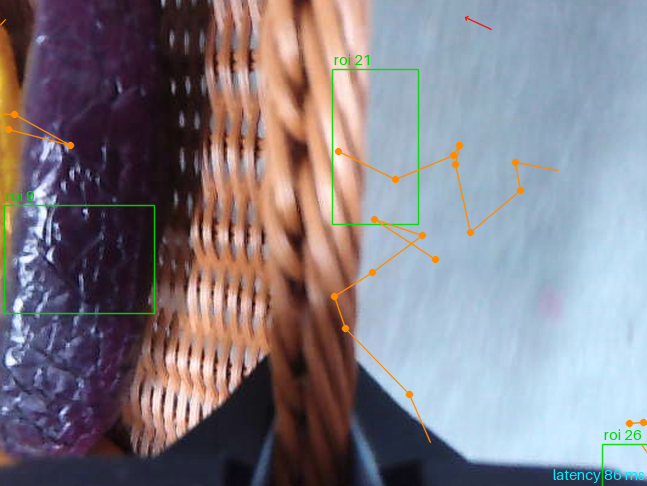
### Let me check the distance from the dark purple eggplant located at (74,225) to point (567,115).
around 8.8 inches

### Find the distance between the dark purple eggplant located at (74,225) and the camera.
around 5.6 inches

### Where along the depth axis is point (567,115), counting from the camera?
around 10.3 inches

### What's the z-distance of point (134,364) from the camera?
around 6.4 inches

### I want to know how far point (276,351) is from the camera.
around 3.7 inches

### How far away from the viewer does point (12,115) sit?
around 7.1 inches

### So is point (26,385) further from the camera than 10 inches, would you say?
nope

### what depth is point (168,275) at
around 7.0 inches

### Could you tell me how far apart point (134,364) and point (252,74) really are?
around 3.6 inches

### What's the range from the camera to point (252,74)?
around 6.1 inches

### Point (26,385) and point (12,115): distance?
around 3.5 inches

